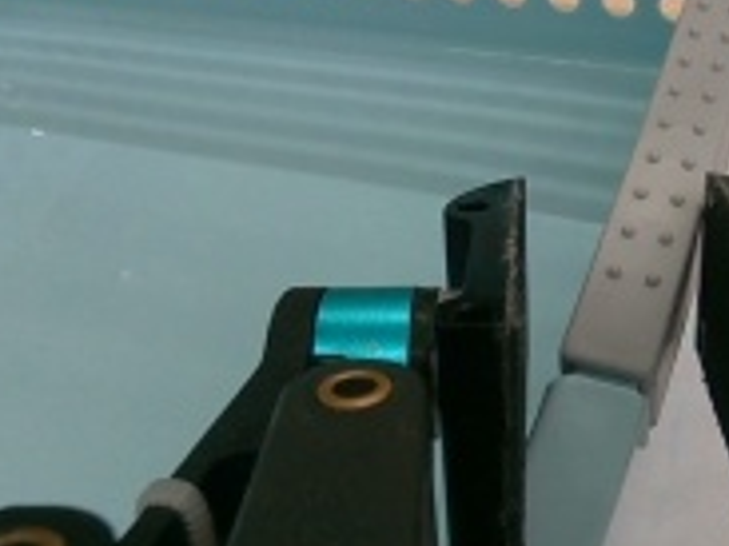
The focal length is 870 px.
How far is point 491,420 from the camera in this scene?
0.274ft

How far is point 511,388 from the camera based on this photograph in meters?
0.08

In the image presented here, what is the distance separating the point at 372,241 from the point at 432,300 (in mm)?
129

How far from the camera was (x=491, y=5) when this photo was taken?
237 millimetres

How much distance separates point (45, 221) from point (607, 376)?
0.644ft

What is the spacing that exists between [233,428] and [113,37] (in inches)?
9.45

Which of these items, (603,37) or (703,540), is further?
(603,37)

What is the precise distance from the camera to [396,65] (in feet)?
0.83

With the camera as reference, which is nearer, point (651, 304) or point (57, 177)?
point (651, 304)

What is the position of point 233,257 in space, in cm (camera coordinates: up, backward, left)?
(0.4, -23.1, 3.2)

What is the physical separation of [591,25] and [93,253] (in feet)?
0.47

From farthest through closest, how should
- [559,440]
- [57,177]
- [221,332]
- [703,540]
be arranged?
1. [57,177]
2. [221,332]
3. [703,540]
4. [559,440]

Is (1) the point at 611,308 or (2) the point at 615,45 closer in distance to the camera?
(1) the point at 611,308

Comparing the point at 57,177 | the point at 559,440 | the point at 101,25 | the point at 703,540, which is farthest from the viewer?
the point at 101,25

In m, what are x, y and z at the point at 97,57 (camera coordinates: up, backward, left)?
(0.066, -0.293, 0.080)

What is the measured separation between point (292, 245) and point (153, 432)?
0.06m

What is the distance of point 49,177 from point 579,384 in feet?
0.67

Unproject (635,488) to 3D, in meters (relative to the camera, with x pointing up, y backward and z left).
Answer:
(-0.042, -0.160, -0.052)

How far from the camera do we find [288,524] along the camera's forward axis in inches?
2.45

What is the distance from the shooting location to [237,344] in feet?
0.70

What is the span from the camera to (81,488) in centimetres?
20.2

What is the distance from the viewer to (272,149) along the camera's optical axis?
250 millimetres

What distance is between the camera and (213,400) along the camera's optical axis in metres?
0.20
